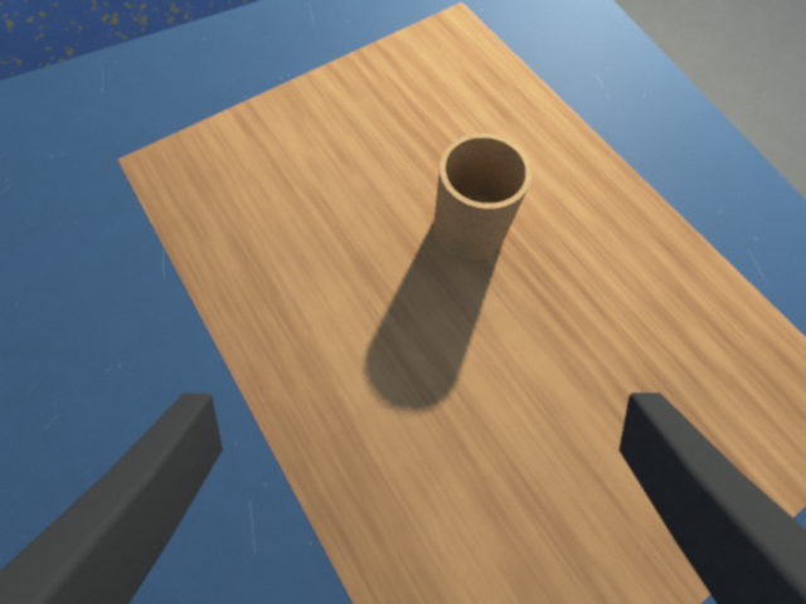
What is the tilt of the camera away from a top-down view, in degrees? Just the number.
22
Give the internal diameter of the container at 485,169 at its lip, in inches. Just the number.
1.8
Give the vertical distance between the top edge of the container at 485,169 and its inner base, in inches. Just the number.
2.2
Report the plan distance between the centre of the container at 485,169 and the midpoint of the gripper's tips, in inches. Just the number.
6.4
